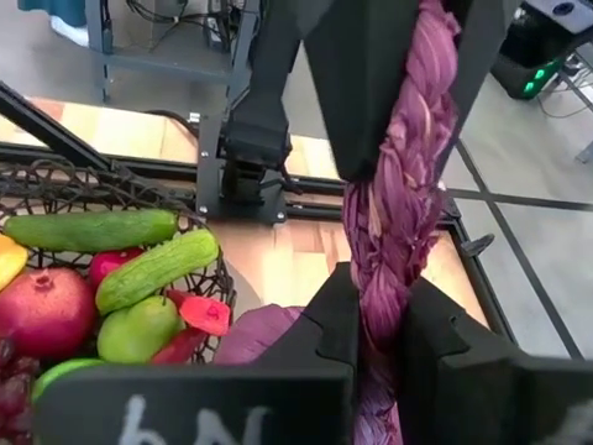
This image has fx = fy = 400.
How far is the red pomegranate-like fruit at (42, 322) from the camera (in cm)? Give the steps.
Real size ≈ 7.5 cm
Opposite edges: (42, 268), (42, 357)
Apparent size = 357 - 268 = 89 px
Depth = focal length · real size / apparent size = 400 · 7.5 / 89 = 33.7 cm
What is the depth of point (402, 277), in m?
0.082
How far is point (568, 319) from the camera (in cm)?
188.9
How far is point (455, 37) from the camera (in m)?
0.080
